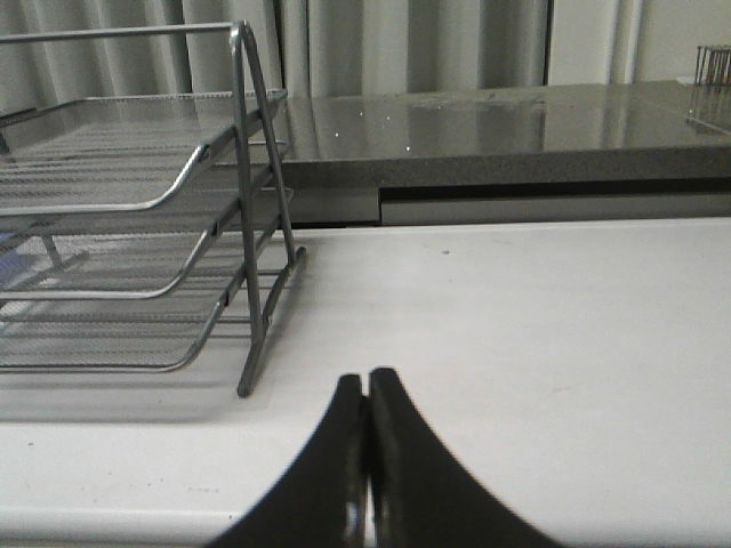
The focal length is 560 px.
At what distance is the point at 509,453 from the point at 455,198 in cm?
44.4

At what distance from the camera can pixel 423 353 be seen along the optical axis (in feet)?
1.599

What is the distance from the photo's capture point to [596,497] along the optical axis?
1.111 ft

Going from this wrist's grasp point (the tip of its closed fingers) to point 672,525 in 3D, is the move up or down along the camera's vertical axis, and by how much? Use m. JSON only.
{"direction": "down", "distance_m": 0.117}

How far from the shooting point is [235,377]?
467 millimetres

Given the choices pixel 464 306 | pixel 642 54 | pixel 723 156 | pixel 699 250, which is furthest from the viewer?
pixel 642 54

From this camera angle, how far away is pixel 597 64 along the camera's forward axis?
121.1cm

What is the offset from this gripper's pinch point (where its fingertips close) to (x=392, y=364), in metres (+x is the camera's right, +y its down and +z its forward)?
(0.023, 0.056, 0.357)

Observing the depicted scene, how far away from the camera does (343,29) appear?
1268 millimetres

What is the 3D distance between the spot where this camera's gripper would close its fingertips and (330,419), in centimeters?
2.6

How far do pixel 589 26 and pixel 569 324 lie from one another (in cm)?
90.9

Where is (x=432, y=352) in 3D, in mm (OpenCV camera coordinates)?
(61, 79, 487)

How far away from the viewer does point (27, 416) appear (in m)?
0.438

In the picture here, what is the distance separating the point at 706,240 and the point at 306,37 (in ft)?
3.037

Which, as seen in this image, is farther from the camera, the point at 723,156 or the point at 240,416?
the point at 723,156

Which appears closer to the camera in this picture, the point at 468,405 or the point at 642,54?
the point at 468,405

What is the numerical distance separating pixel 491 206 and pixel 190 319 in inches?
16.29

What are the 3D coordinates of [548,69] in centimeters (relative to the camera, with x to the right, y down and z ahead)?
(40.7, -41.8, 123.5)

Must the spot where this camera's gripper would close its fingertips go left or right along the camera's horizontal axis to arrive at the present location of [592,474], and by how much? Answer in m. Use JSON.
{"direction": "right", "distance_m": 0.141}

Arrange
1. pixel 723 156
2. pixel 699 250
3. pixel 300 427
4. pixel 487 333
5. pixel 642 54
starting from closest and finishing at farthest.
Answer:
pixel 300 427 < pixel 487 333 < pixel 699 250 < pixel 723 156 < pixel 642 54

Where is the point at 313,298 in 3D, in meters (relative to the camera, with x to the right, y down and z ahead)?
(-0.051, 0.040, 0.590)

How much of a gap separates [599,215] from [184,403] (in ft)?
1.849

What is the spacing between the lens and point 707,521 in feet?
1.050

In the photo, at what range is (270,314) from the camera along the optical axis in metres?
0.525

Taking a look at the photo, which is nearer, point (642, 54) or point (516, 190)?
point (516, 190)

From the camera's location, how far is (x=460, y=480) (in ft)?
0.241

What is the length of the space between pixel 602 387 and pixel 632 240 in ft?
1.006
